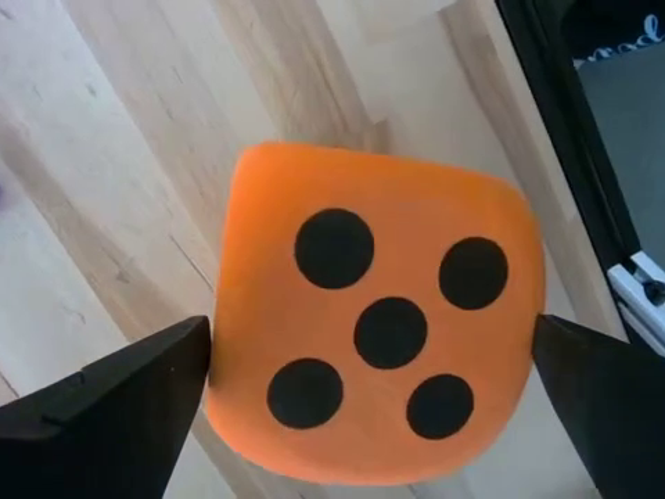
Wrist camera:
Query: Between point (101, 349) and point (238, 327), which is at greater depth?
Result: Point (101, 349).
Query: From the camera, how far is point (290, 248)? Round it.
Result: 10 cm.
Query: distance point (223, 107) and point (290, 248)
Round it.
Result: 9 cm.
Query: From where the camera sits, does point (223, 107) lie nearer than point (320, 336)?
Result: Nope.
